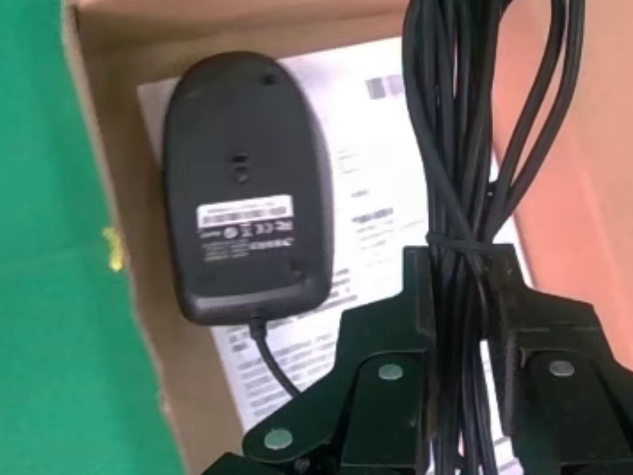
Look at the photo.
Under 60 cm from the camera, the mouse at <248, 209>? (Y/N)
Y.
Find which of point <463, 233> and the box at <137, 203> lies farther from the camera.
The box at <137, 203>.
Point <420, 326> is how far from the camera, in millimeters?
124 mm.
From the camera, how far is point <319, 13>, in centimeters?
32.3 cm.
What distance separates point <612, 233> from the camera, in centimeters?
31.4 cm.
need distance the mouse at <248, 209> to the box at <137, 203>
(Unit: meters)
0.050 m.
